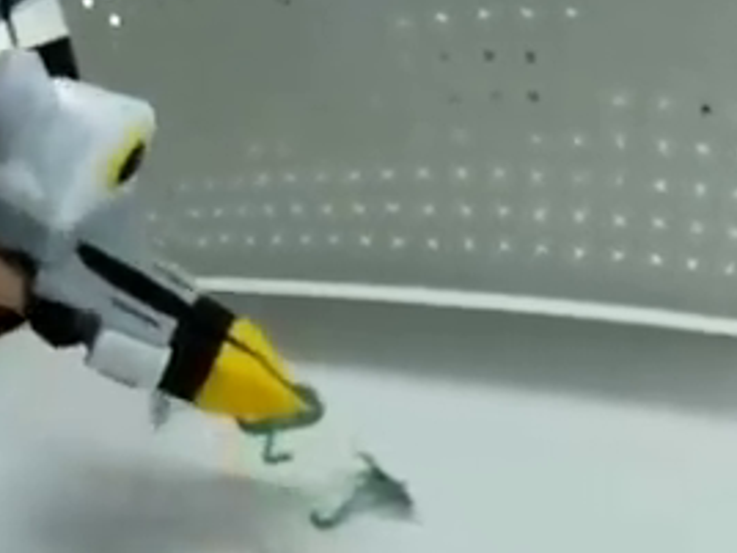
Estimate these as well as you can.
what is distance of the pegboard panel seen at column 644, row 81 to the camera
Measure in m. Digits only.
0.297
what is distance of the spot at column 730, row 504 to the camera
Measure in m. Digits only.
0.228
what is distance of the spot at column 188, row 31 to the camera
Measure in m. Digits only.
0.394
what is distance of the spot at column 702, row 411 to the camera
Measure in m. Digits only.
0.287
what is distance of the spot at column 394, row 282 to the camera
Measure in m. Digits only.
0.441
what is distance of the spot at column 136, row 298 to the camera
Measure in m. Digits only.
0.244
